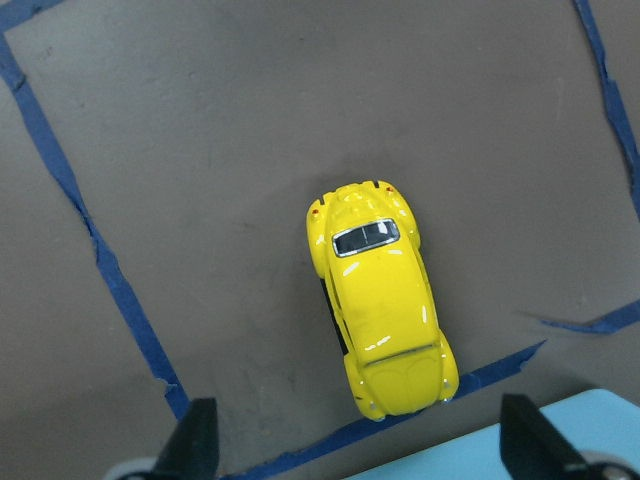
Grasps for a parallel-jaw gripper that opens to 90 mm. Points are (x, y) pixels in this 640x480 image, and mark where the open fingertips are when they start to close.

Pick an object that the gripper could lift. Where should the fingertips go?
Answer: [[310, 315], [446, 276]]

